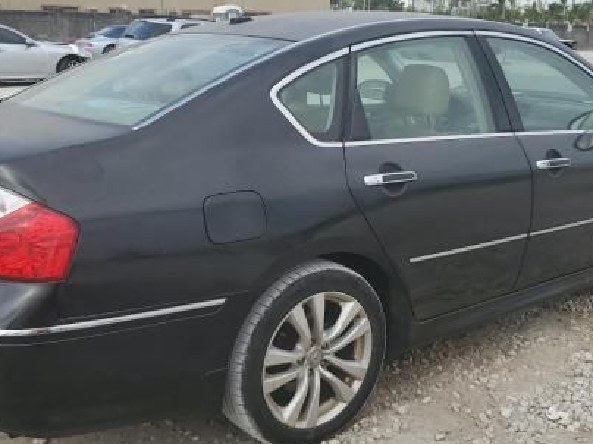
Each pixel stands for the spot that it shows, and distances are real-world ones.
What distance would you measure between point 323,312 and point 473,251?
823mm

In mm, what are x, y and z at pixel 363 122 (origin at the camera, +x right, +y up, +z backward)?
(257, 382, -2927)

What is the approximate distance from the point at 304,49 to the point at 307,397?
4.29ft

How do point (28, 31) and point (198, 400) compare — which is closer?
point (198, 400)

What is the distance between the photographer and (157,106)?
2.65 meters

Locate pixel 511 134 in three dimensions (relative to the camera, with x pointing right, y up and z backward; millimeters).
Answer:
(963, 394, -3393)

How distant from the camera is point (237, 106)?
2.63 metres

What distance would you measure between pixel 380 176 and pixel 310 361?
0.73m

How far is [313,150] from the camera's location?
273 centimetres

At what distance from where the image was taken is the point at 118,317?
229cm

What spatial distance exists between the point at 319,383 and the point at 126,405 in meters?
0.74

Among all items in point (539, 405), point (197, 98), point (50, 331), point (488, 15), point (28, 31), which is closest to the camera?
point (50, 331)

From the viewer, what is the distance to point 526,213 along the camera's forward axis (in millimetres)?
3370

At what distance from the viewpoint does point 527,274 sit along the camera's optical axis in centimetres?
351

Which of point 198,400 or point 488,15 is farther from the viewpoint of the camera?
point 488,15

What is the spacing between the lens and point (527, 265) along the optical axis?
3488 millimetres

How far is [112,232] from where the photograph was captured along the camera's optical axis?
89.2 inches

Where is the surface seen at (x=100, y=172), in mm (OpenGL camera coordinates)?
(-591, 150, -2324)

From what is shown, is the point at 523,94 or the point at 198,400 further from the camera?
the point at 523,94

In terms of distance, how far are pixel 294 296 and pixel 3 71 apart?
15525mm

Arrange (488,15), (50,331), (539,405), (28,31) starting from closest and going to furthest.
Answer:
(50,331) → (539,405) → (28,31) → (488,15)

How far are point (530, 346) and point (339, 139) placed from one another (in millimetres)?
1657

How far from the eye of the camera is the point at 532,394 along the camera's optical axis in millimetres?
3292
